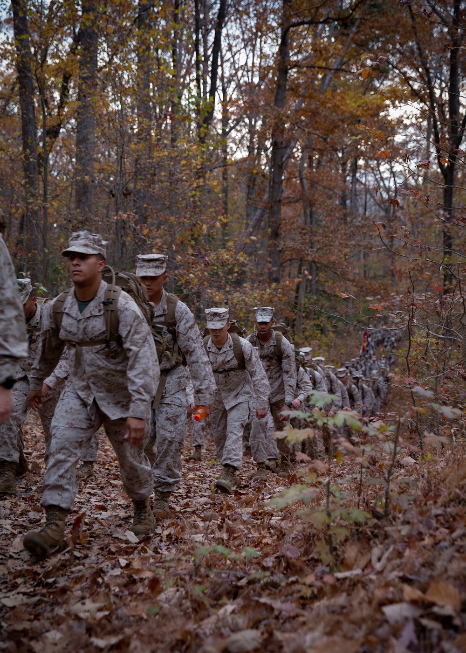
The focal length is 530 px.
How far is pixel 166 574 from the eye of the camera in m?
3.82

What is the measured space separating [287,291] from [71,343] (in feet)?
55.1

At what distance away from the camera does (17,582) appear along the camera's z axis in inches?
150

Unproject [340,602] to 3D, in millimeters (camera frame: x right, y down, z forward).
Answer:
(571, 1458, 2807)

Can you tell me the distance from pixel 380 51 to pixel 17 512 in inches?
543

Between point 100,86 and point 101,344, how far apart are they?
10551 mm

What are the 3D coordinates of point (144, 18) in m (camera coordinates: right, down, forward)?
(-2.74, -9.48, 16.36)

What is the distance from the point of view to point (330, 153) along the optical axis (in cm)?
2081

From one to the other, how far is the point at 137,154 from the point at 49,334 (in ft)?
32.2

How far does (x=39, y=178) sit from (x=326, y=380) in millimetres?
10735

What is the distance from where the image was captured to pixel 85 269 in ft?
14.7

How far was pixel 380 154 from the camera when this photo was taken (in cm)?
620

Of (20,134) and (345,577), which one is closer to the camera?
(345,577)

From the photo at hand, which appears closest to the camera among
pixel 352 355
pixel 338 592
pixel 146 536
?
pixel 338 592

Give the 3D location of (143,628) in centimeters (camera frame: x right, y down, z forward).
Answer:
(-51, 171, 301)

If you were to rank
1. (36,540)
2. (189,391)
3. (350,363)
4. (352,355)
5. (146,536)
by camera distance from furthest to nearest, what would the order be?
(352,355) > (350,363) > (189,391) > (146,536) > (36,540)

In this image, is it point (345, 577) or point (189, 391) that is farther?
point (189, 391)

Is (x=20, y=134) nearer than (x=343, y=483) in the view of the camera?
No

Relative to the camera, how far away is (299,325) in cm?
2442

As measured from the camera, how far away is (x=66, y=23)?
12.2 metres

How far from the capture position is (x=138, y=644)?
2.76 metres

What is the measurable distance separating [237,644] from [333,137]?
22.0 metres

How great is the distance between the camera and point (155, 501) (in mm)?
5949
